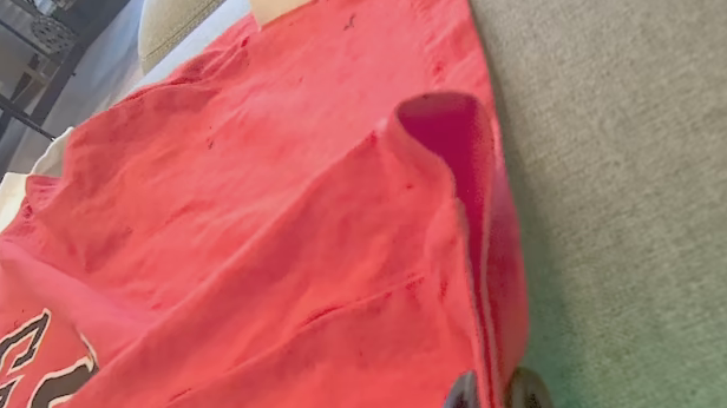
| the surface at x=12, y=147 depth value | 103 inches |
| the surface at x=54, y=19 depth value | 102 inches |
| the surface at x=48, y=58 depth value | 102 inches |
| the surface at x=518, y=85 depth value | 6 inches |
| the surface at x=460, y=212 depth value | 5 inches |
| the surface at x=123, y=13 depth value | 100 inches |
